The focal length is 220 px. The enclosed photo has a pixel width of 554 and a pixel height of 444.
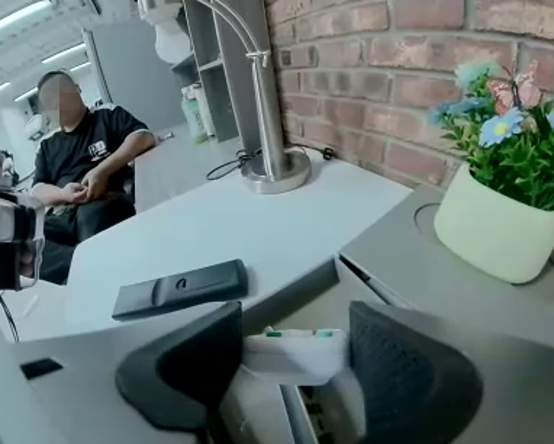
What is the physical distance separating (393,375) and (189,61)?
113.5 cm

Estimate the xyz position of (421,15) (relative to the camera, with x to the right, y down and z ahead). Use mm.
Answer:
(192, -278, 185)

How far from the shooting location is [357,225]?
1.027 ft

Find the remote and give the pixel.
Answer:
[286, 353]

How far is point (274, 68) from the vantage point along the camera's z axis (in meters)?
0.52

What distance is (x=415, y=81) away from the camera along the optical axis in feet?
0.83

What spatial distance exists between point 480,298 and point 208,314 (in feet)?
0.71

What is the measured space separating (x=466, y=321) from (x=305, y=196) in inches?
12.01

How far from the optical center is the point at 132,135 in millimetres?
870

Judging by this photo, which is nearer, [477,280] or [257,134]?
[477,280]

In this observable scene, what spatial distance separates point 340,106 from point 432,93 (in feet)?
0.65

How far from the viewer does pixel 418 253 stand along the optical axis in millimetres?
198

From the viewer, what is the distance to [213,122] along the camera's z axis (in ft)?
2.43

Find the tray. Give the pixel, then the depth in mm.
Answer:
(311,290), 233 mm

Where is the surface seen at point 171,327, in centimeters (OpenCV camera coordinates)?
(-3.6, 3.7, 7.0)

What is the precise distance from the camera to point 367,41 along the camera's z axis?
0.28 meters

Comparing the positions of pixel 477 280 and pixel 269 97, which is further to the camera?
pixel 269 97

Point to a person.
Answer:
(83, 170)

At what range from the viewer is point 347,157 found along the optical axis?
1.518 ft

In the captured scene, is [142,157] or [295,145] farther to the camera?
[142,157]
